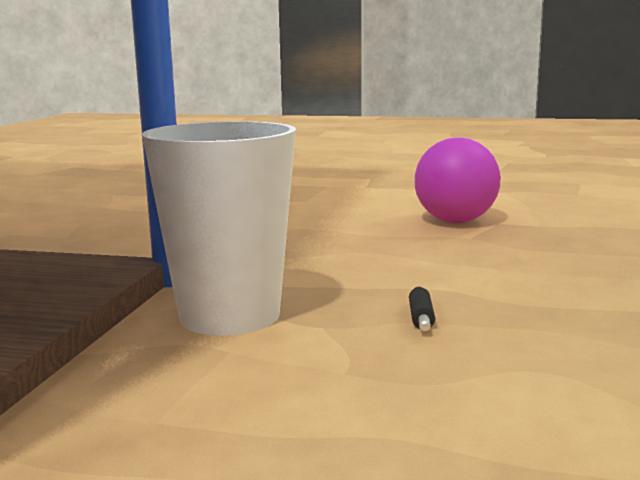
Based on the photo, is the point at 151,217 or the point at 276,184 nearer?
the point at 276,184

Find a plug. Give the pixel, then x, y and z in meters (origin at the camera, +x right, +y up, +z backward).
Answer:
[421,308], at (0.052, -0.035, -0.381)

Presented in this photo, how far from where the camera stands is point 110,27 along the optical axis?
275.5 centimetres

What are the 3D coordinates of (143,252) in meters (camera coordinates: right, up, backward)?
(-0.125, -0.009, -0.527)

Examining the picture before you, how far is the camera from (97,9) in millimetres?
2723

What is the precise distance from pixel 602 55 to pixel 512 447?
2.23 m

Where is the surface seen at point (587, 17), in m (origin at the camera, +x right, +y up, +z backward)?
(0.807, 0.671, -2.250)

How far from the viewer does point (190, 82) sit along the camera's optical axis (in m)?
2.91

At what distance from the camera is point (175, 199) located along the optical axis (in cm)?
35.9

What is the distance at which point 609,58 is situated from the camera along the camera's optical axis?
2265 millimetres

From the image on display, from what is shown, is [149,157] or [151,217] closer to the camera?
[149,157]

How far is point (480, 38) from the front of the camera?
10.918 ft

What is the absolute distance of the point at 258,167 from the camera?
355 millimetres

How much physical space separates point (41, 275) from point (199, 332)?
114 mm

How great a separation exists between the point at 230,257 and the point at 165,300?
3.36 inches

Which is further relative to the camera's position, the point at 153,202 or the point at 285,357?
the point at 153,202

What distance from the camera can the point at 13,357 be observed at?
32.4 cm

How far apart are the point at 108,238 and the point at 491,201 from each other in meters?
0.29
